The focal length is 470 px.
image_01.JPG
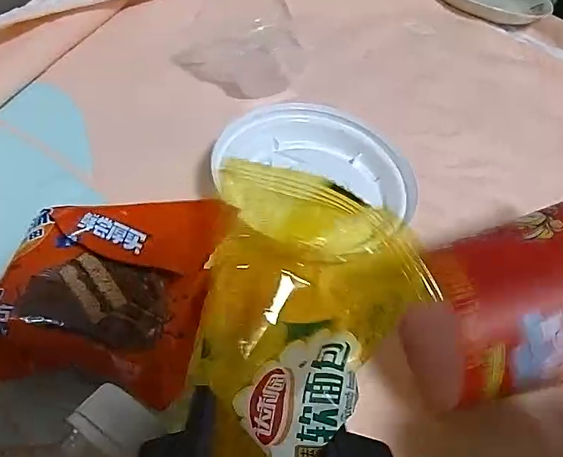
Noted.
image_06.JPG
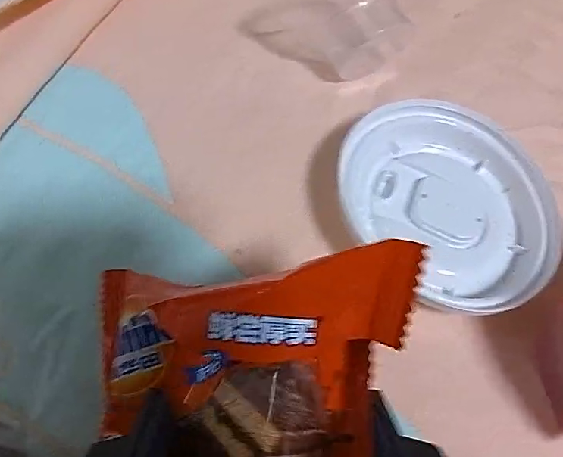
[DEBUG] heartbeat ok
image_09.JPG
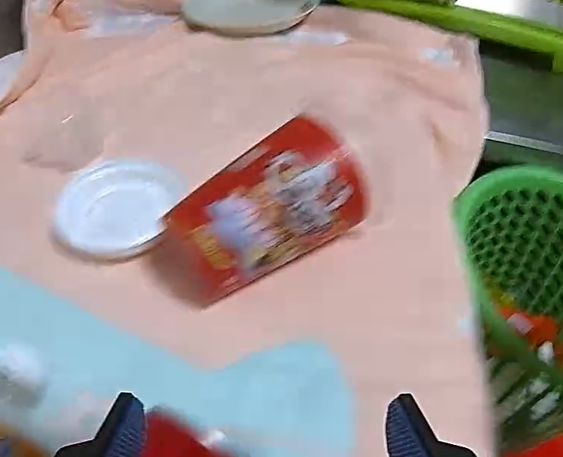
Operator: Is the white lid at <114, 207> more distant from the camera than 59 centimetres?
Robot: no
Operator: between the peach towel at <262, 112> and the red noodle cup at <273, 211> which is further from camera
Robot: the peach towel
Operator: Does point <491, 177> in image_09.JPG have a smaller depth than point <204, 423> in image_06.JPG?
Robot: no
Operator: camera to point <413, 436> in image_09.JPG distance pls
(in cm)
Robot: 9.1 centimetres
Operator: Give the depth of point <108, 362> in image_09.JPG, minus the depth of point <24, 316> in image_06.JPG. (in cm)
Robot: 8.5 centimetres
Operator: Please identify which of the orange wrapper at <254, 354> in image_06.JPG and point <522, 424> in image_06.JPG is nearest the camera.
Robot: the orange wrapper at <254, 354> in image_06.JPG
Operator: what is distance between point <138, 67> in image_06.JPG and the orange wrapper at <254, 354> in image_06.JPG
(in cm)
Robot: 17.8 centimetres
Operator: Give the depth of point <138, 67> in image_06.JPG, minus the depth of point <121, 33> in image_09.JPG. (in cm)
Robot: -36.1 centimetres
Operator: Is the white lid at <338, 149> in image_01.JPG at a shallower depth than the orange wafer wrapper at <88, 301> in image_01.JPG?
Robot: no
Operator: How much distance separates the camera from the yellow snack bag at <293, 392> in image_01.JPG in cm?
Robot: 10.3 centimetres
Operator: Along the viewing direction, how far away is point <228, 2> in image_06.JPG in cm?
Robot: 25.4 centimetres
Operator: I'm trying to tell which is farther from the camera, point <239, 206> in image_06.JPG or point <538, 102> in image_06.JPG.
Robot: point <538, 102> in image_06.JPG
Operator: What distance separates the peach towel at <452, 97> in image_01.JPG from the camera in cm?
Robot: 30.5 centimetres
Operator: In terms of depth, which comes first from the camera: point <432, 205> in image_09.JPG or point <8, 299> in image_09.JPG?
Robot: point <8, 299> in image_09.JPG
